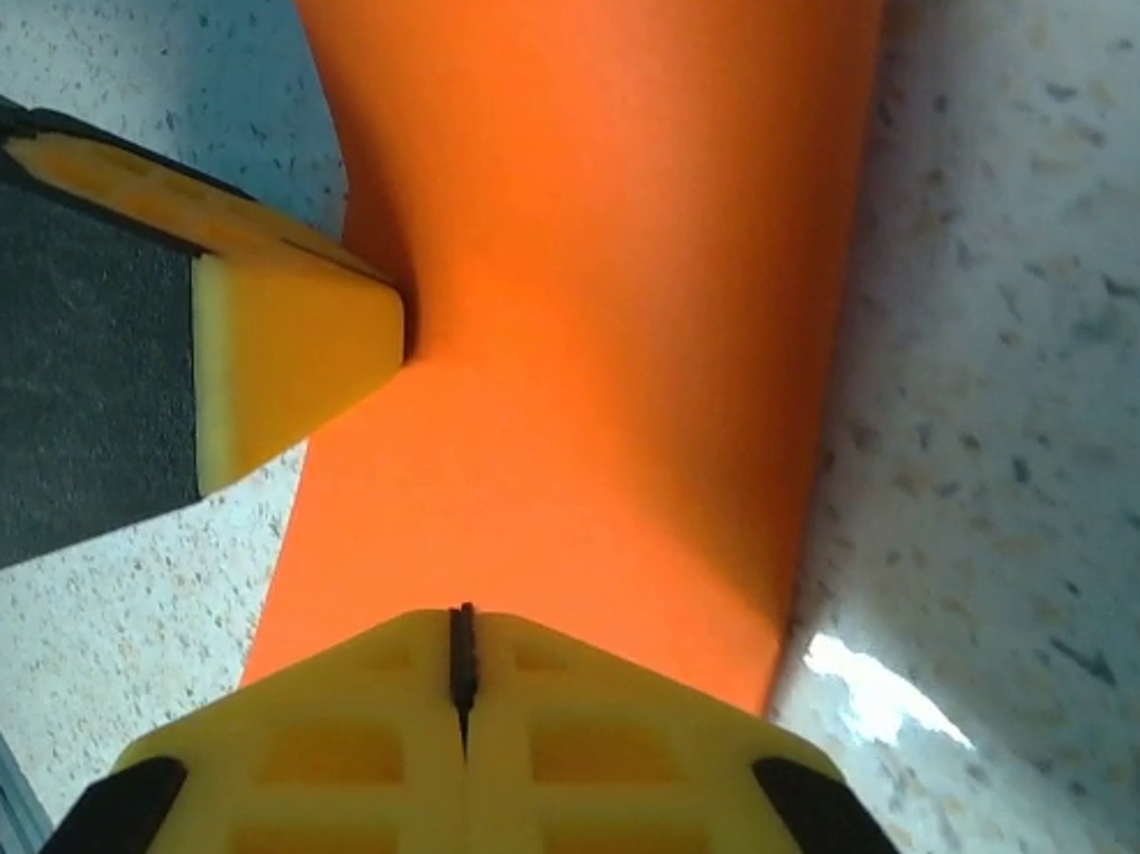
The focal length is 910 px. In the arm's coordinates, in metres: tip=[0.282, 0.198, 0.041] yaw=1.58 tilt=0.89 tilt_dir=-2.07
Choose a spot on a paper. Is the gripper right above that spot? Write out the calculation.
Paper: pixel (635, 109)
Where the gripper would land: (652, 584)
Offset right in the image ≈ 0.000 m
Offset up in the image ≈ 0.059 m
Image right, in the arm's axes = (cos(yaw), sin(yaw)) = (cos(1.58), sin(1.58)) = (-0.009, 1.000)
Image up, in the arm's axes = (-sin(yaw), cos(yaw)) = (-1.000, -0.009)
Move = offset right × image right + offset up × image up = 0.000 × (-0.009, 1.000) + 0.059 × (-1.000, -0.009) = (-0.059, -0.001) m
New position = tip + move = (0.282, 0.198) + (-0.059, -0.001) = (0.223, 0.197) m
Length of the move = √((-0.059)² + (-0.001)²) = 0.059 m
Lined up (within 0.02 m)? 0.059 ≥ 0.02, so no
